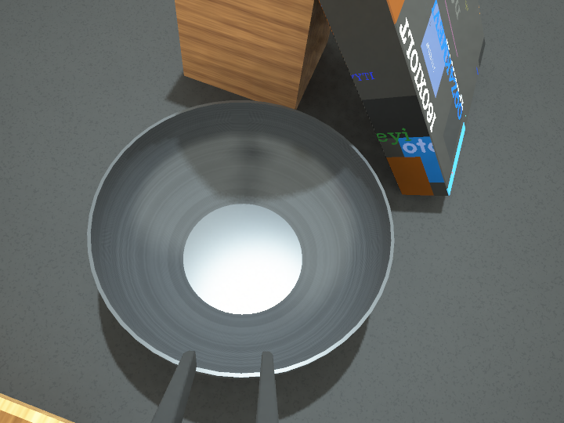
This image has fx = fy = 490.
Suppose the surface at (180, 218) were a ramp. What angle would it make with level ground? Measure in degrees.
29°.
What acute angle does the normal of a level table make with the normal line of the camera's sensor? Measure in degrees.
28°.
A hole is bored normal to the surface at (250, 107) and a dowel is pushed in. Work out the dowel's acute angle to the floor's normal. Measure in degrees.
87°.
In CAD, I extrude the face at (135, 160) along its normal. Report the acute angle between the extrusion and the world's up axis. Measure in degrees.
78°.
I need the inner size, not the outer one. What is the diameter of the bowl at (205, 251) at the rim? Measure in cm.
12 centimeters.
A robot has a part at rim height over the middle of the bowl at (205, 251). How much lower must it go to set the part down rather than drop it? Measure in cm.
4 centimeters.
